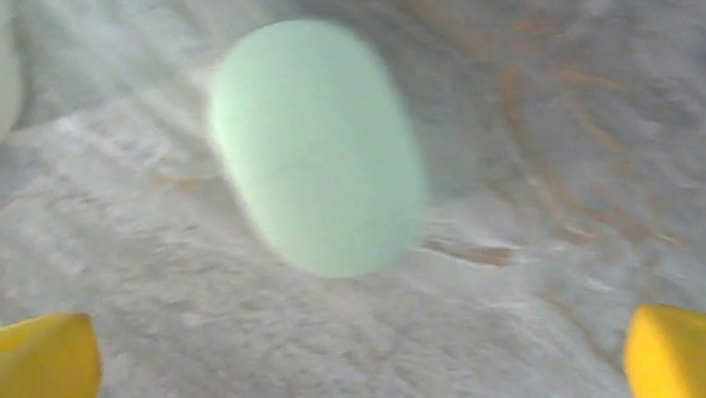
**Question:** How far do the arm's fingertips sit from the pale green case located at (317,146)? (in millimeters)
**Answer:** I'd put it at 64 mm.

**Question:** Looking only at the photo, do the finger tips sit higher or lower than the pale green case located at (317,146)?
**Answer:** In the photo, the finger tips appear lower than the pale green case located at (317,146).

